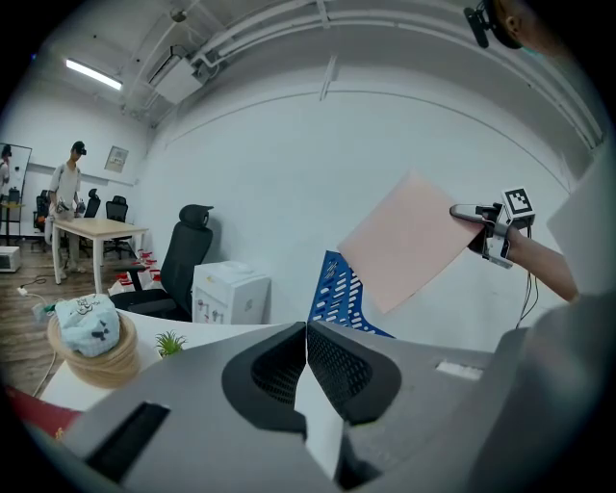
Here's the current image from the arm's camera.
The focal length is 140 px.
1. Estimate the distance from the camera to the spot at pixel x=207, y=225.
The camera is 100.6 centimetres from the spot at pixel x=207, y=225.
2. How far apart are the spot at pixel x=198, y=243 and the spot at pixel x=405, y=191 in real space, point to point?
About 105.0 centimetres.
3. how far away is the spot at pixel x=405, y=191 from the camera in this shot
33.2 centimetres from the camera.
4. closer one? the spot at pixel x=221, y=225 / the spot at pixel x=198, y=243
Pretty sure it's the spot at pixel x=198, y=243.
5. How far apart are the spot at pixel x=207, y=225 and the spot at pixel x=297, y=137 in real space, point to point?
Around 92.4 centimetres.
